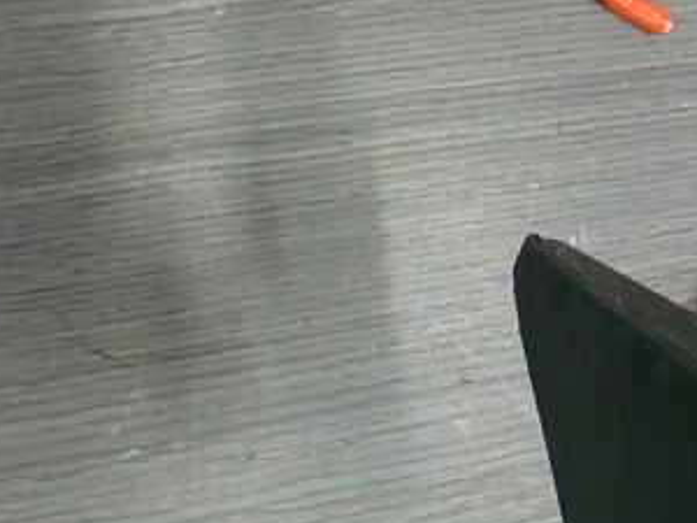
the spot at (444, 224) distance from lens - 0.223m
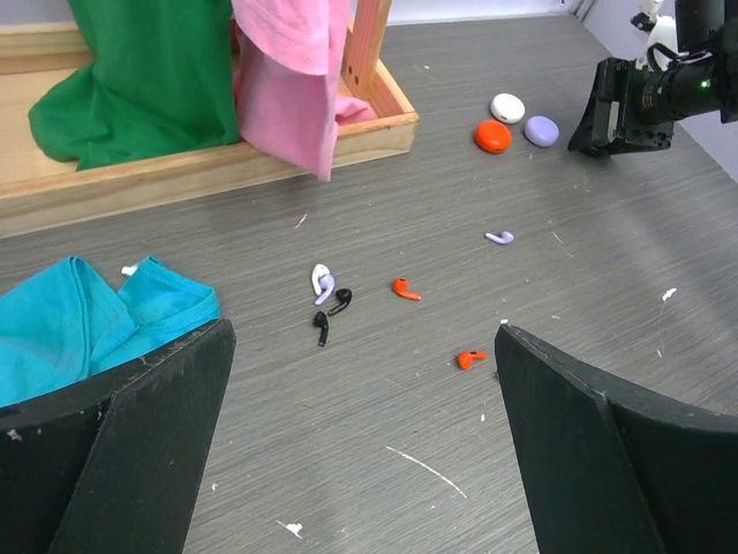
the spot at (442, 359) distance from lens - 0.439m
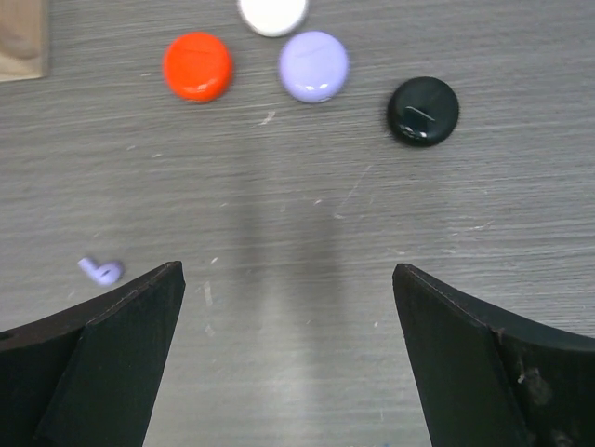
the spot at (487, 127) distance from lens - 0.261m
